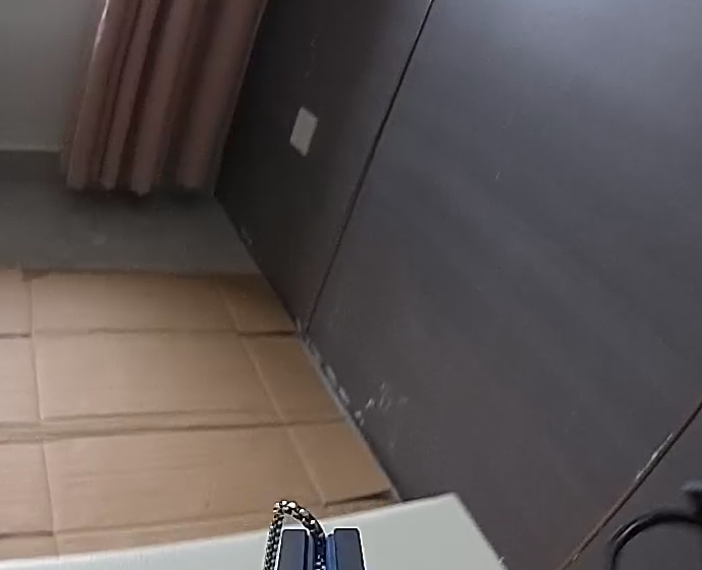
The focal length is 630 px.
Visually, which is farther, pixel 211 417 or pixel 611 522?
pixel 211 417

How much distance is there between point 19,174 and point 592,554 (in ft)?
5.188

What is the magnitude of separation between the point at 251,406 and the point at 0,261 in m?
0.654

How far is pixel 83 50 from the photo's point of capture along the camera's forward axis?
55.92 inches

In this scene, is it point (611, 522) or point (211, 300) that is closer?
point (611, 522)

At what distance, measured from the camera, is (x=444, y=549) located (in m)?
0.363

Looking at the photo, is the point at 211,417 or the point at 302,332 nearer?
the point at 211,417

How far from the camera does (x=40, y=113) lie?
146.7 cm

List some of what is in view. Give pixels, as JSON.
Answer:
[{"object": "silver ball-chain necklace", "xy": [290, 520]}]

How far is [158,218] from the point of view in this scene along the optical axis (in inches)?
62.38

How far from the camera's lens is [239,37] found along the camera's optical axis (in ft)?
4.921

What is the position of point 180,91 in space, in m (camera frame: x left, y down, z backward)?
(0.420, -0.504, -1.506)

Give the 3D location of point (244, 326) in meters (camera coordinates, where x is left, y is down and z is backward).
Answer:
(0.223, 0.085, -1.298)

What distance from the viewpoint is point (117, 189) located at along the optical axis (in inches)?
64.39

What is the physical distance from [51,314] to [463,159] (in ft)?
2.642

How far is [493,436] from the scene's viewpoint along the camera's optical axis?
0.852 m

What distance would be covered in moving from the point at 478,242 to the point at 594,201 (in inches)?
8.28

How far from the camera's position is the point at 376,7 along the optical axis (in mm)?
1151
